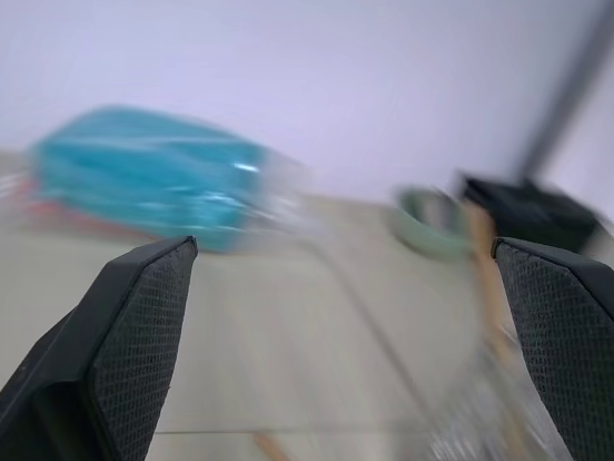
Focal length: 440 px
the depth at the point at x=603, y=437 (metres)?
0.066
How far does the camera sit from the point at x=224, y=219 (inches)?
19.4
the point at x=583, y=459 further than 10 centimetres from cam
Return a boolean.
false
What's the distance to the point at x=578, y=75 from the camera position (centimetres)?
78.6
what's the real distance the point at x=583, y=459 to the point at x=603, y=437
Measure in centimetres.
0.7
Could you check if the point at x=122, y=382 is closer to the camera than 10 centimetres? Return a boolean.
true
